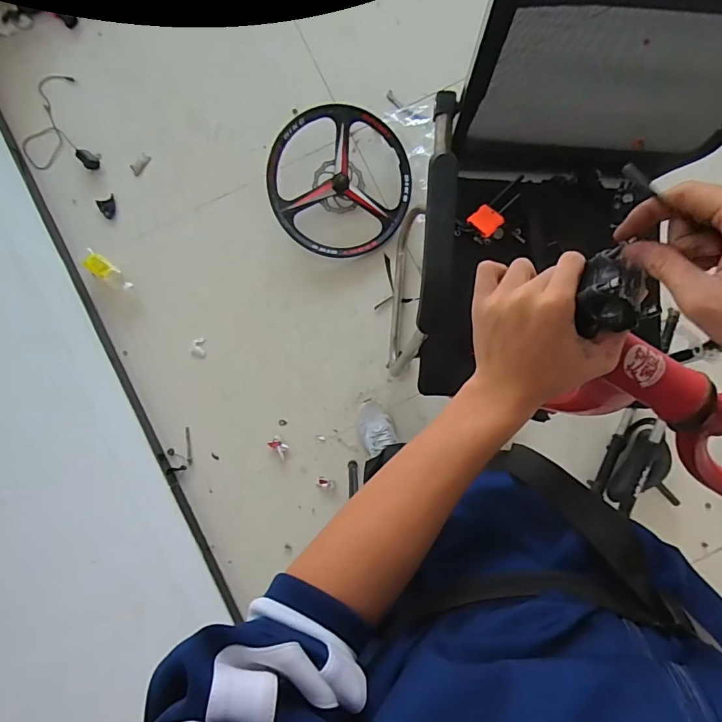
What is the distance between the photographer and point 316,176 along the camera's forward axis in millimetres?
1302

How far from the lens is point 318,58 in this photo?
4.460 ft

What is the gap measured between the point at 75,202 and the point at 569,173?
1329 millimetres

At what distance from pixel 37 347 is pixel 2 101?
84.0cm

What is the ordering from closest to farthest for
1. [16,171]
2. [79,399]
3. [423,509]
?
[423,509] → [79,399] → [16,171]

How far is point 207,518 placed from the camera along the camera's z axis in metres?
1.326

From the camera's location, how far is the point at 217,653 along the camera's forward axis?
0.227 m

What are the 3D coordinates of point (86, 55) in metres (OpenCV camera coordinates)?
(-0.822, -0.918, 1.355)

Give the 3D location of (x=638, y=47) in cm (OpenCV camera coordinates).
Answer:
(40.2, -45.4, 65.4)

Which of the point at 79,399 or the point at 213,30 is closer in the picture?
the point at 79,399

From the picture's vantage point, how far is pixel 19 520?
720mm

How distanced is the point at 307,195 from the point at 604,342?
1.125m

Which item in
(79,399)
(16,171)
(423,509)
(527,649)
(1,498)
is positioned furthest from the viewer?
(16,171)

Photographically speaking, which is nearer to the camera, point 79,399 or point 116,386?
point 79,399

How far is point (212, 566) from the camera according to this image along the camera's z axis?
4.221 feet

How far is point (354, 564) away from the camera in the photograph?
0.951 ft

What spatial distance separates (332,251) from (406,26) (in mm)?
721

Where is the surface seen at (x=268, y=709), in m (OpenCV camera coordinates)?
(-0.042, 0.161, 0.208)

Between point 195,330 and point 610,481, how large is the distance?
1292 millimetres

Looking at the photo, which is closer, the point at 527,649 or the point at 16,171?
the point at 527,649

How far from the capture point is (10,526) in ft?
2.277

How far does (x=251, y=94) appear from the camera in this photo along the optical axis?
1357mm

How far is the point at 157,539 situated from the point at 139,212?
3.027ft
